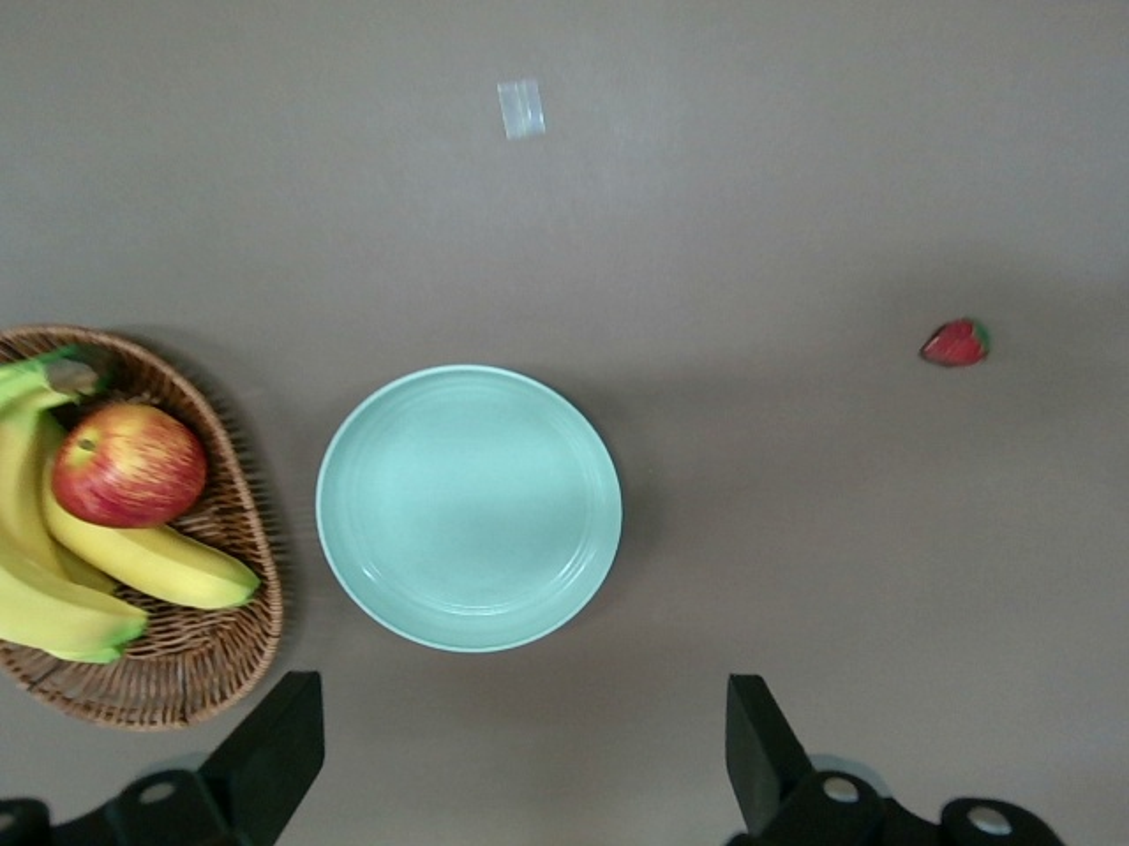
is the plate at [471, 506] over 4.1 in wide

Yes

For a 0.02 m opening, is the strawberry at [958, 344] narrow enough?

No

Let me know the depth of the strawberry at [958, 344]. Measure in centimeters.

I'd estimate 44 cm.

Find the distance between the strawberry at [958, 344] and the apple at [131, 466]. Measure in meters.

About 0.50 m, straight-line.

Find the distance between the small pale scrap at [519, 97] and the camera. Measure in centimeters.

41 cm from the camera.

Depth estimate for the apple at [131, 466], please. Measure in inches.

That's 15 in.

